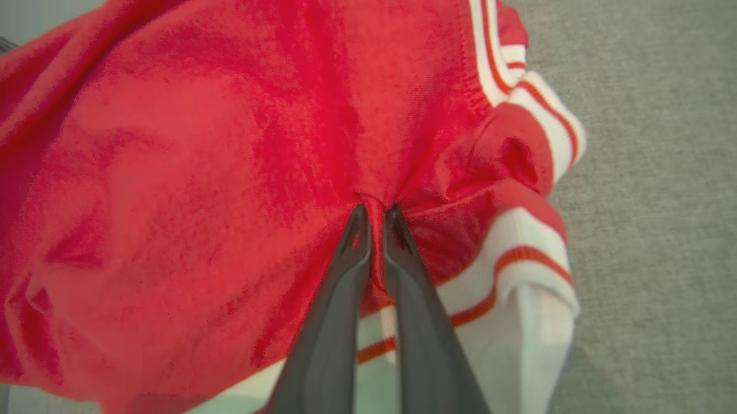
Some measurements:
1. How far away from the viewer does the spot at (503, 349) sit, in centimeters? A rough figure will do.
Roughly 6 centimeters from the viewpoint.
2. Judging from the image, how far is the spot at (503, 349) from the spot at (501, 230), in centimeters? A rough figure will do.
Approximately 3 centimeters.
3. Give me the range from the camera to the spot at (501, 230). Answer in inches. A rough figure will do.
3 inches from the camera.
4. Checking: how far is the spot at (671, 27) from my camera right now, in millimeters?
Its depth is about 110 millimeters.
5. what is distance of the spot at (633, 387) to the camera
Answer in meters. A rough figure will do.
The camera is 0.08 meters from the spot at (633, 387).
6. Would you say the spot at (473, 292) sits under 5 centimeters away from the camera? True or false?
false
